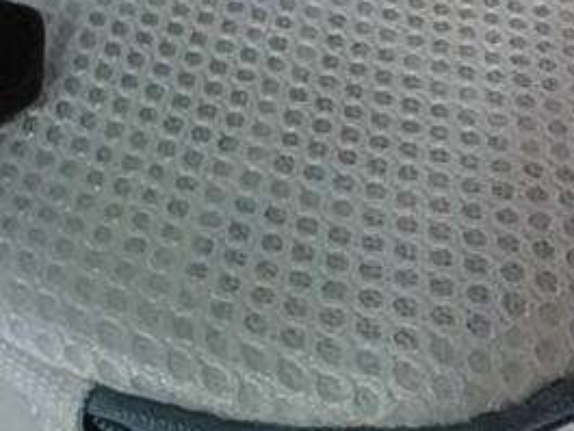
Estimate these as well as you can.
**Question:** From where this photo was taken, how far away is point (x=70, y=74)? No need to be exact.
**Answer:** 103 millimeters.

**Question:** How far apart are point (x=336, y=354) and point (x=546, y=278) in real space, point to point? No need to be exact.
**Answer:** 29 millimeters.

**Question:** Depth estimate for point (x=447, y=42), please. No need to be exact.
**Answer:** 108 millimeters.

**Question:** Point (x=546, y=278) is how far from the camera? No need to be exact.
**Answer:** 91 millimeters.

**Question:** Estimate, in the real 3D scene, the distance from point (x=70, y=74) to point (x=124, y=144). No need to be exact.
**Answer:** 15 millimeters.

